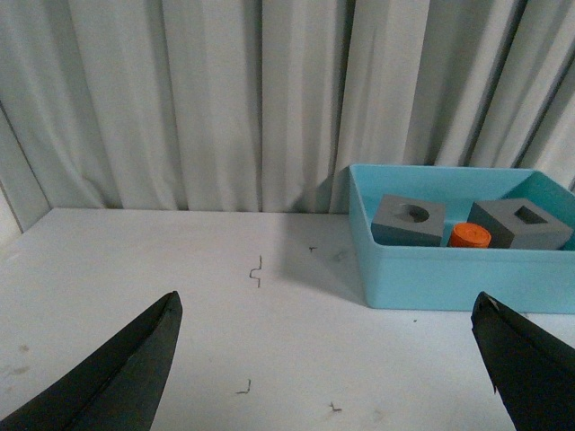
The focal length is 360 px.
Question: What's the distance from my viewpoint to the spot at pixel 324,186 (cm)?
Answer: approx. 62.4 centimetres

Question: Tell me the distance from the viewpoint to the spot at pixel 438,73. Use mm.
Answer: approx. 526 millimetres

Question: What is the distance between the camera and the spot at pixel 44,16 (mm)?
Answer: approx. 481 millimetres

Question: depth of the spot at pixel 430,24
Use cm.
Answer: approx. 48.6 centimetres

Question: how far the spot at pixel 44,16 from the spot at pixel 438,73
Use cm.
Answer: approx. 55.7 centimetres

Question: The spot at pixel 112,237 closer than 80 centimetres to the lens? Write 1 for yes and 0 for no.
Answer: 1

